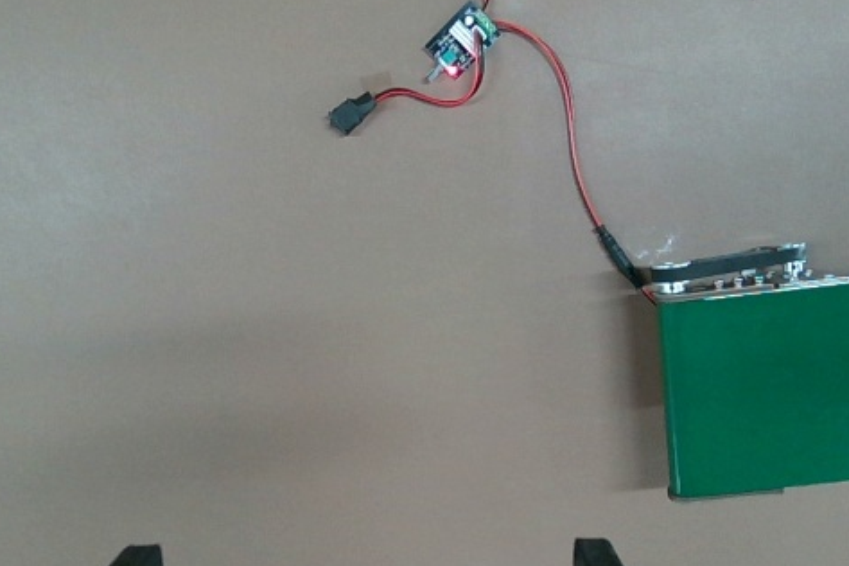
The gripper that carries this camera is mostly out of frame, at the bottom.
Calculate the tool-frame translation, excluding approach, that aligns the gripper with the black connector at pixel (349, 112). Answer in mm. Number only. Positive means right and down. [-43, -171]
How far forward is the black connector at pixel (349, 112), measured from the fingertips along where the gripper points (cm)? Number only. 39.4
